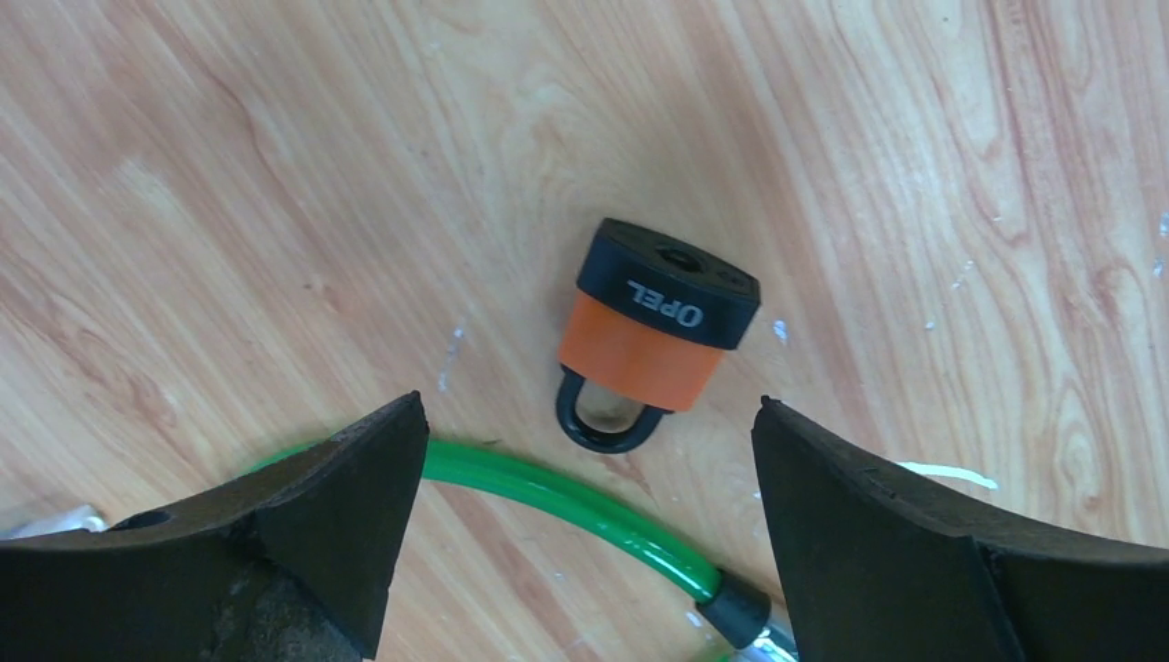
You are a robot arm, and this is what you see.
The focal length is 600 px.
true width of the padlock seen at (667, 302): 4.1 centimeters
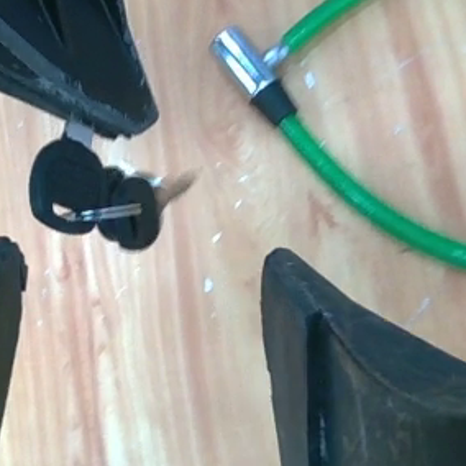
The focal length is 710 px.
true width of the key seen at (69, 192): 2.1 centimeters
